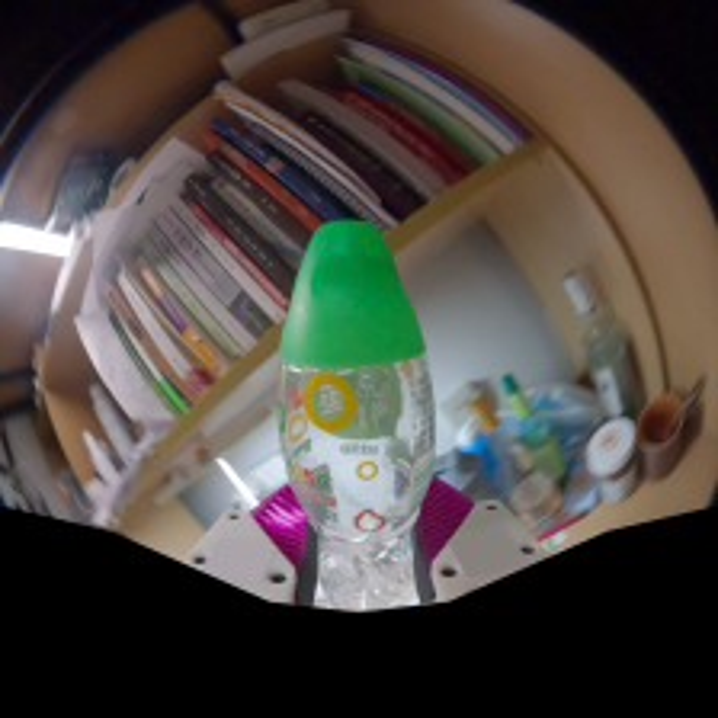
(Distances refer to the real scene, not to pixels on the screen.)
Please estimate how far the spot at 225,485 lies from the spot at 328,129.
31.0 inches
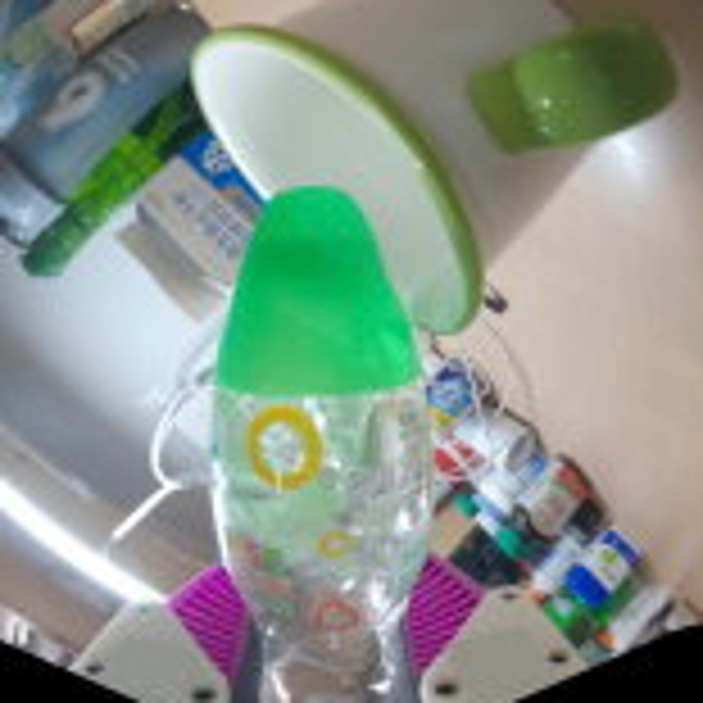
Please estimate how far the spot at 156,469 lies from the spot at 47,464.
9.1 inches
